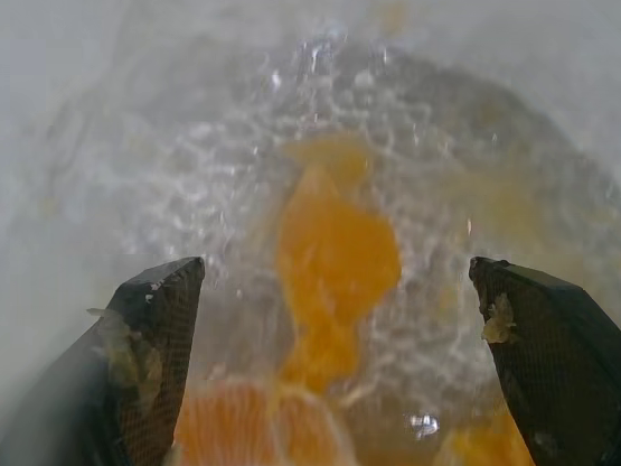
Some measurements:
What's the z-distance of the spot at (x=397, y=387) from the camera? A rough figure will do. About 11 cm.
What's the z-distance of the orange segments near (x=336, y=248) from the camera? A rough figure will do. About 12 cm.
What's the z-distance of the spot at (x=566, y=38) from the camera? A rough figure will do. About 11 cm.
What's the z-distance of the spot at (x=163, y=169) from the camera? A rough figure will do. About 13 cm.
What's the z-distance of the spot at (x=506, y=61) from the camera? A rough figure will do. About 11 cm.
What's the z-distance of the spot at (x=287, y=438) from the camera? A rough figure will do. About 11 cm.
